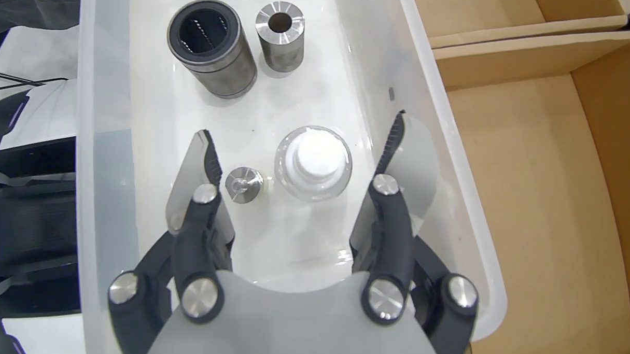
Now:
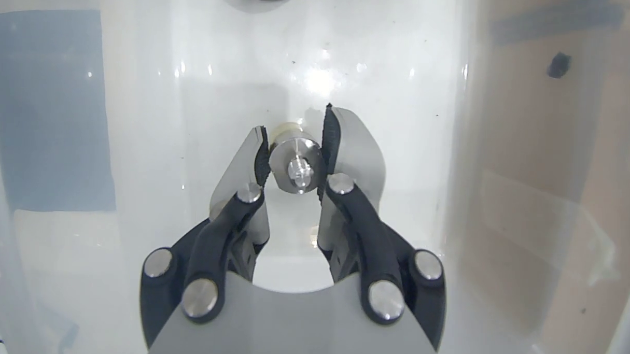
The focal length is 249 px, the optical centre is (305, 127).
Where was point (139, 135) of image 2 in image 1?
[156, 197]
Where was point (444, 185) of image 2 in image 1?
hidden
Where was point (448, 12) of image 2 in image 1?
[344, 81]
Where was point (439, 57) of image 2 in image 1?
[346, 108]
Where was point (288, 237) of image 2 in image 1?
[269, 259]
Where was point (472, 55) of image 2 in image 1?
[365, 101]
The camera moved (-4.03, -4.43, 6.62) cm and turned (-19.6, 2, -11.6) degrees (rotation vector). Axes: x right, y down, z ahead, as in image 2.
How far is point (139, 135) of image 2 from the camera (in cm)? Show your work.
Match in image 1: (156, 197)
Lens distortion: small
With the camera's turn undone = (156, 197) rotated by (19.6, -2, 11.6) degrees = (144, 79)
Disparity in y = 79 - 135 = -56 px
Pixels from centre = 79 - 127 = -48 px
Depth = (focal length · move down - pixels from centre · move ahead) / disparity = (249 · (-4.43) - (-48) · 6.62) / (-56) = (-1103.07 - (-317.76)) / (-56) = -785.31 / (-56) = 14.0 cm
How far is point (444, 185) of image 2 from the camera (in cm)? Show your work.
Match in image 1: hidden, so can't triangulate
Depth ≈ 15.8 cm
